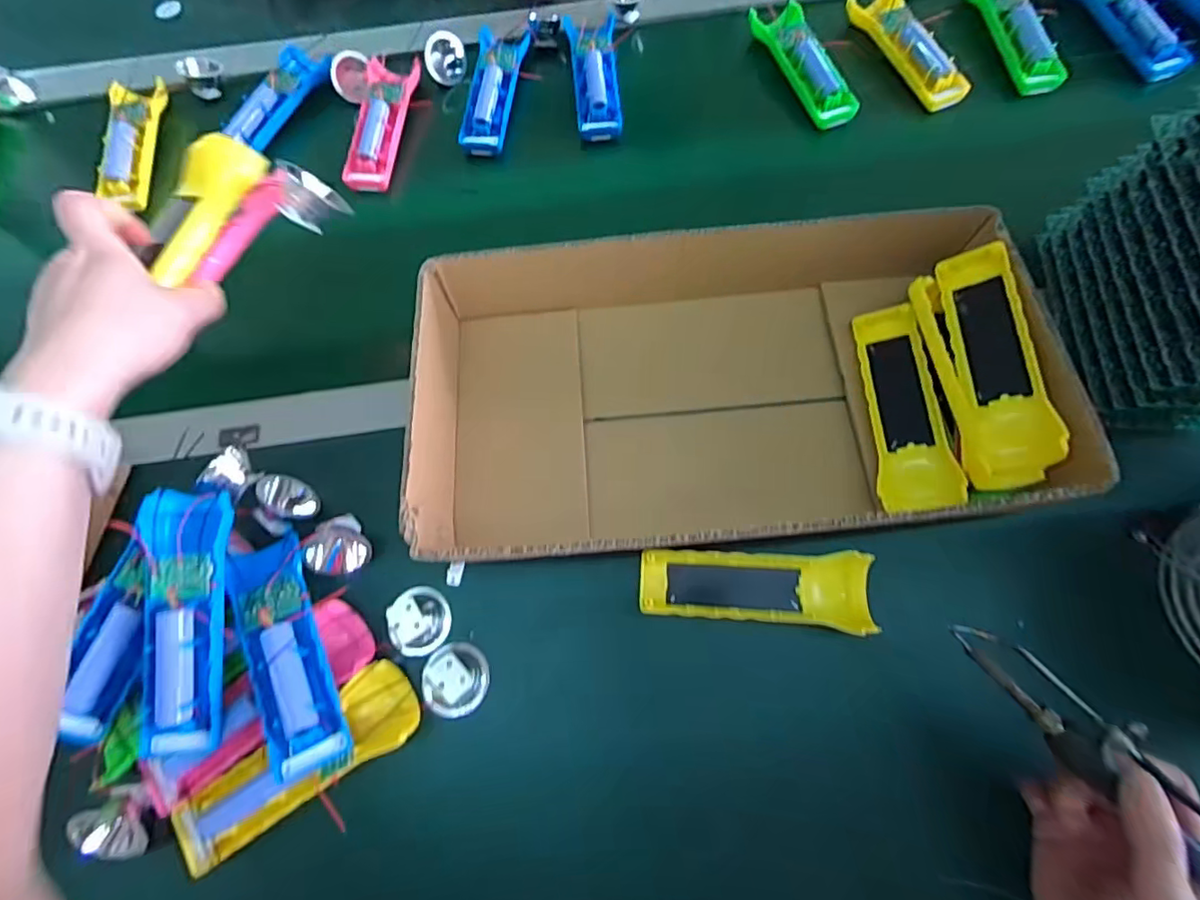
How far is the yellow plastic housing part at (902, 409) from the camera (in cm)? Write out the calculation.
Endpoints: (874, 311), (928, 511)
Real span ≈ 15.3 cm
Span in pixels = √((928 − 874)² + (511 − 311)²) = 207 px
Focal length ≈ 560 px
Distance from the camera = focal length × real span ÷ span in pixels = 560 × 15.3 ÷ 207 = 41.4 cm
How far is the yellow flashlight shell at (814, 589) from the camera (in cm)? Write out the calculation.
Endpoints: (639, 592), (868, 593)
Real span ≈ 16.0 cm
Span in pixels = √((868 − 639)² + (593 − 592)²) = 229 px
Distance from the camera = focal length × real span ÷ span in pixels = 560 × 16.0 ÷ 229 = 39.1 cm
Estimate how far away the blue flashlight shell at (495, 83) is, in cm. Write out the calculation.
Endpoints: (505, 39), (481, 157)
Real span ≈ 12.4 cm
Span in pixels = √((505 − 481)² + (157 − 39)²) = 120 px
Distance from the camera = focal length × real span ÷ span in pixels = 560 × 12.4 ÷ 120 = 57.9 cm
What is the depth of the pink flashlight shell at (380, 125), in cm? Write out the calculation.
Endpoints: (414, 57), (383, 193)
Real span ≈ 14.2 cm
Span in pixels = √((414 − 383)² + (193 − 57)²) = 139 px
Distance from the camera = focal length × real span ÷ span in pixels = 560 × 14.2 ÷ 139 = 57.2 cm
